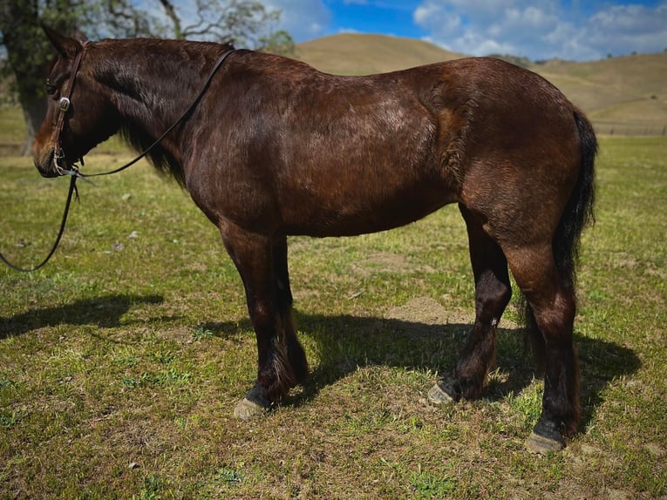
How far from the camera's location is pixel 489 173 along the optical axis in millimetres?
2997

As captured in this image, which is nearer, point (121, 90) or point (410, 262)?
point (121, 90)

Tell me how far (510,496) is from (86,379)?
3.28 m

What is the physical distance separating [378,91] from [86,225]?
7076 mm

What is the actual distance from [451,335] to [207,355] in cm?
234

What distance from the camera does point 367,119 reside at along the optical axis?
312 centimetres

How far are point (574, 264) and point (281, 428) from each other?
2.31 metres

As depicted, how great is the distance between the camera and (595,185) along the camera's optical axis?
3.36 metres

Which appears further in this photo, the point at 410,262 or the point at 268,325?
the point at 410,262

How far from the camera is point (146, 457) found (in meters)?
3.19

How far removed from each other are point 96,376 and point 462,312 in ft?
12.2

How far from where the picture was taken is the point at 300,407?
3.76 m

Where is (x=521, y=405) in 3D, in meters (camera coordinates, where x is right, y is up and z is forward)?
(1.41, -1.17, 3.73)

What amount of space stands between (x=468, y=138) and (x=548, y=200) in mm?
610

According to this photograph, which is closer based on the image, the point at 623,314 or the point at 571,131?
the point at 571,131

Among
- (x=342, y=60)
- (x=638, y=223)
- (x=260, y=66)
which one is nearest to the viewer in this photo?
(x=260, y=66)

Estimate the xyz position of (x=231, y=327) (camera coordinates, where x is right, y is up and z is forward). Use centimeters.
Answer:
(-104, -80, 508)

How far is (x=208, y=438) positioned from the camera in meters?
3.37

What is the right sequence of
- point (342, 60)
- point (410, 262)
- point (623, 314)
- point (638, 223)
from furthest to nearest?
point (342, 60) > point (638, 223) > point (410, 262) > point (623, 314)

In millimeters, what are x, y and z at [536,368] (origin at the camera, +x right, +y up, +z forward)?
(1519, -883, 3708)

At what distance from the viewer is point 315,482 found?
300cm

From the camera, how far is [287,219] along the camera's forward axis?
3403 mm

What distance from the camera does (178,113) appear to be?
3524mm
